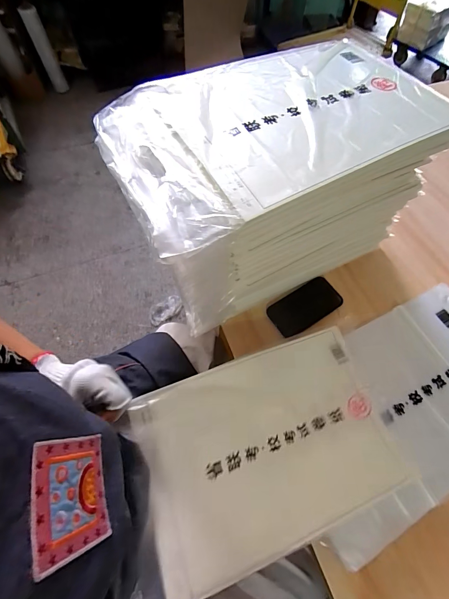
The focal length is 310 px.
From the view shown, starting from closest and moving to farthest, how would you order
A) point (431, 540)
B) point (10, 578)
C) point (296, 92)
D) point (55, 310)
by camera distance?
point (10, 578) < point (296, 92) < point (431, 540) < point (55, 310)

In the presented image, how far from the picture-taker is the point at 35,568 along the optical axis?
8.44 inches

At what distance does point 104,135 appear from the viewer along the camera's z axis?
15.72 inches

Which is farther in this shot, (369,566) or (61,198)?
(61,198)

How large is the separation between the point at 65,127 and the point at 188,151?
7.096 feet

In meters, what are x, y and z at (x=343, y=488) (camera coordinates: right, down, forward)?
(0.174, 0.270, 0.448)

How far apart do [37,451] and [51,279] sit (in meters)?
1.617

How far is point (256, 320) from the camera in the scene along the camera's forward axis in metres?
0.613

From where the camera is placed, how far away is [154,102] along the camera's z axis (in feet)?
1.334

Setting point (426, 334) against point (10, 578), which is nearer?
point (10, 578)

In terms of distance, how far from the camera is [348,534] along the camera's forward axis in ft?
1.436

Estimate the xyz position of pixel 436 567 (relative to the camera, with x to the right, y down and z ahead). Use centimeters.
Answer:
(30.2, 37.7, 43.7)

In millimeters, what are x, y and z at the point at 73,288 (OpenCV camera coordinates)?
(-773, -66, 1642)

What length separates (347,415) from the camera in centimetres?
48.8

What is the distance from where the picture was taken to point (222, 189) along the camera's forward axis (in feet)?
1.103

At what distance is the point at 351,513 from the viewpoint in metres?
0.437

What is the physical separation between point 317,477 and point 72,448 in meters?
0.341

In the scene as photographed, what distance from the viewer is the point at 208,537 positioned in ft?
1.341

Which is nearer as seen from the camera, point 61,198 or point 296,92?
point 296,92

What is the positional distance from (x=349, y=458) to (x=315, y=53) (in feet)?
2.091

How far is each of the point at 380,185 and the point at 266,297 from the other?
0.277 metres

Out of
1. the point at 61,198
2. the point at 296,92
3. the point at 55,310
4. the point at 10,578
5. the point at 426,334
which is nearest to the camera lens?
the point at 10,578

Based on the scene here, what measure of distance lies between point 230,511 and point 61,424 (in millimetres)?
275
